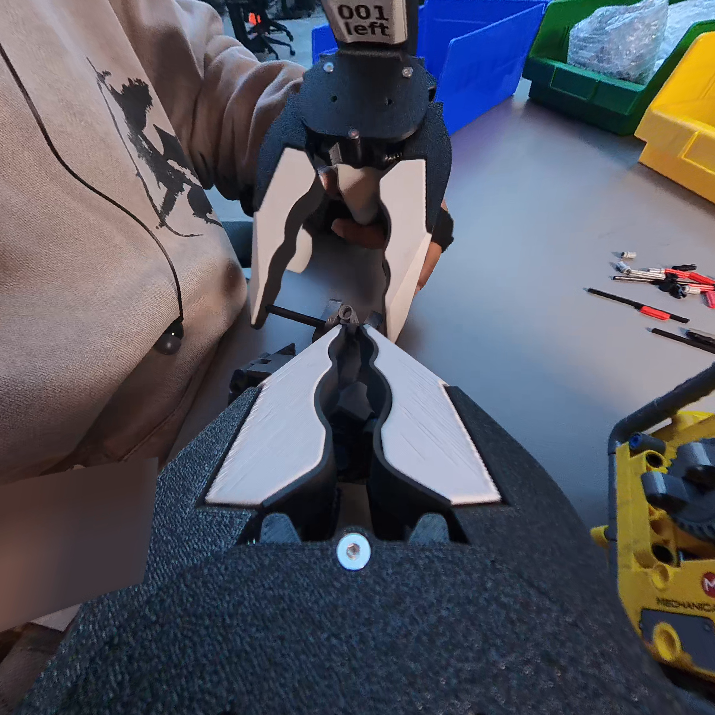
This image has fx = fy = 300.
Prompt: Could you figure out which of the grey table near (503,232) and the point at (328,326) is farther away?
A) the point at (328,326)
B) the grey table near (503,232)
Response: B

Prompt: What's the distance from my viewpoint to the large yellow brick machine model near (665,522)?
A) 16.3 centimetres
B) 43.9 centimetres
C) 26.8 centimetres
D) 10.0 centimetres
Response: D

Prompt: I'm wondering how far the black axle near (294,315) is from the grey table near (503,232).
A) 23.4 centimetres
B) 14.5 centimetres
Response: A

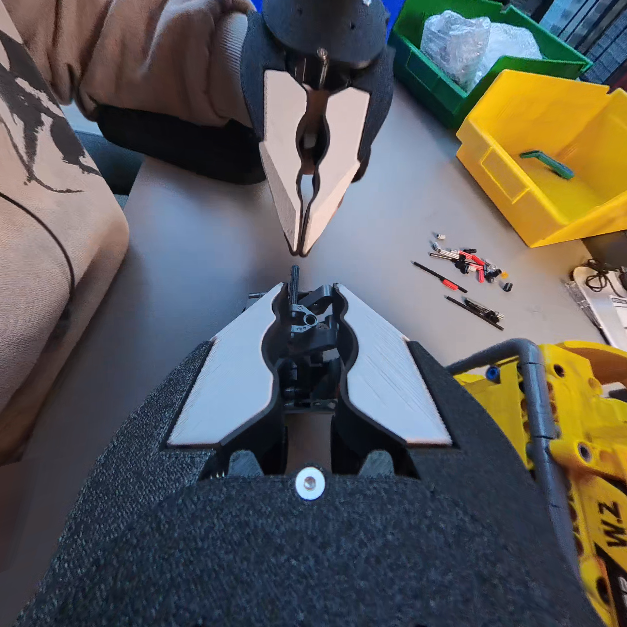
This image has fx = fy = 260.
Prompt: Could you figure out which of the small dark grey block assembly near (310,334) and the grey table near (203,237) is farther away?
A) the grey table
B) the small dark grey block assembly
Response: A

Prompt: What's the distance from my viewpoint to the yellow block vehicle near (559,441)?
A) 37.5 centimetres
B) 78.4 centimetres
C) 8.6 centimetres
D) 17.9 centimetres
Response: C

Prompt: I'm wondering how far the grey table near (203,237) is from the point at (617,58).
A) 569.6 centimetres
B) 362.1 centimetres
Response: A

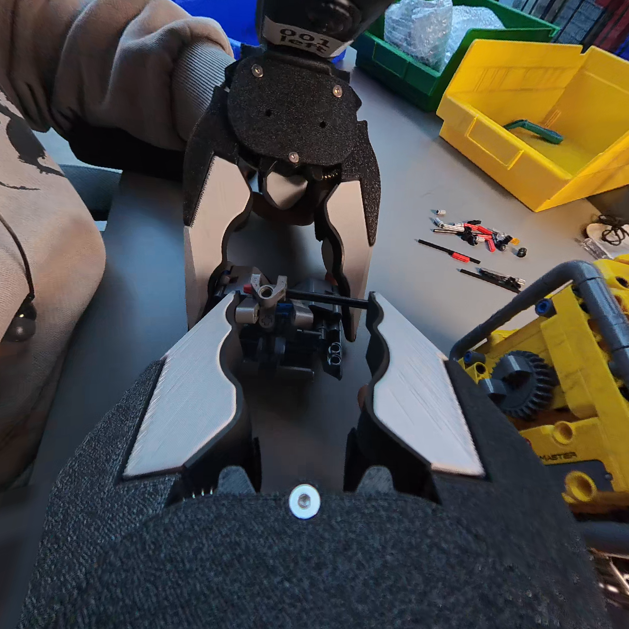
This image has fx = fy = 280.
Prompt: Could you figure out which of the point at (594,448) and the green bin near (400,68) is farther away?
A) the point at (594,448)
B) the green bin near (400,68)
Response: B

Prompt: What's the distance from my viewpoint to the yellow bin near (493,151)?
A) 63.9 centimetres
B) 20.1 centimetres
C) 35.9 centimetres
D) 11.3 centimetres
Response: C

Prompt: I'm wondering how far the assembly near (288,348) is from the point at (569,33).
A) 579.2 centimetres
B) 1104.6 centimetres
Response: A

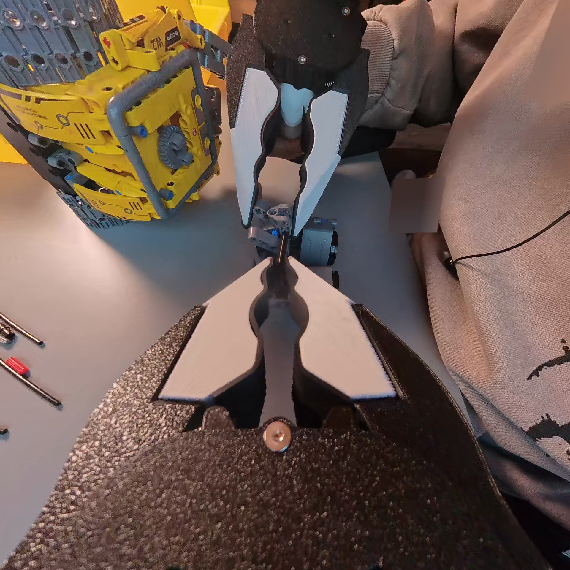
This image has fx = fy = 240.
Prompt: Could you figure out which of the point at (356,78) and the grey table near (92,262) is farther away?
A) the grey table near (92,262)
B) the point at (356,78)
Response: A

Prompt: What's the distance from my viewpoint to the thin black rod near (282,246)?
A) 3.3 centimetres
B) 15.5 centimetres
C) 1.5 centimetres
D) 7.1 centimetres
Response: B

Prompt: I'm wondering how far the grey table near (92,262) is from the thin black rod near (282,246).
A) 28.5 centimetres
B) 18.0 centimetres
Response: B

